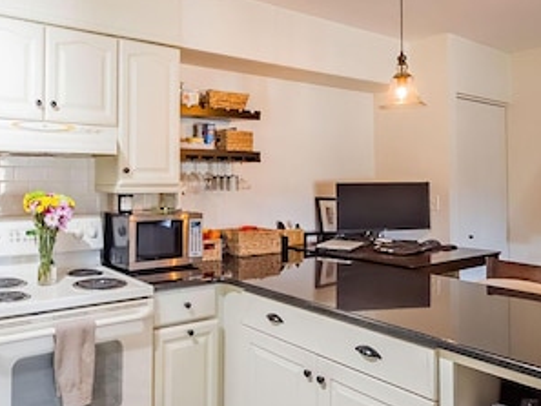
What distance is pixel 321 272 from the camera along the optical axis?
256 centimetres

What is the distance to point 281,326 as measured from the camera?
2.11 m

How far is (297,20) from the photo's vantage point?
321 cm

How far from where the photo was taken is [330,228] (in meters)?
3.78

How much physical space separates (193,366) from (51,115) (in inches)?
53.1

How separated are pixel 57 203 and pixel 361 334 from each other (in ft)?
4.40

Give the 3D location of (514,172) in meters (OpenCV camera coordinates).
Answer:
(1.95, -0.28, 4.55)

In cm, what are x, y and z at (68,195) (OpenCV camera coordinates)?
(-108, -4, 242)

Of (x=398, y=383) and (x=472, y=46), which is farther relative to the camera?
(x=472, y=46)

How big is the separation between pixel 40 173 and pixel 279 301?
134cm

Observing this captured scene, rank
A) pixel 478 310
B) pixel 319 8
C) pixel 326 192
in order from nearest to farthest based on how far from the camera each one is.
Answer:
pixel 478 310
pixel 319 8
pixel 326 192

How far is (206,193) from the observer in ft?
10.3

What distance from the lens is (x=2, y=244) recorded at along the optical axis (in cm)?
216

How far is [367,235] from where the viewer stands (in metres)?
3.79

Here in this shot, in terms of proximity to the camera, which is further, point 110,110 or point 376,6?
point 376,6

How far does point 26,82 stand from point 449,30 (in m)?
3.00

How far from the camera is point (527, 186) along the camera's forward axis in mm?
4499

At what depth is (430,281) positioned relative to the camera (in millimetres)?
2400

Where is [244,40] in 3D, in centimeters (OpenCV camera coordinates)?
(-17, -98, 289)

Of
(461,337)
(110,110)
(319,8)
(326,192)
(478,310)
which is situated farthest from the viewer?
(326,192)

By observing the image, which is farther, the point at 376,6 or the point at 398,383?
the point at 376,6

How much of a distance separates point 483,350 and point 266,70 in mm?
2303

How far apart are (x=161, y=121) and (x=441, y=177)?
89.8 inches
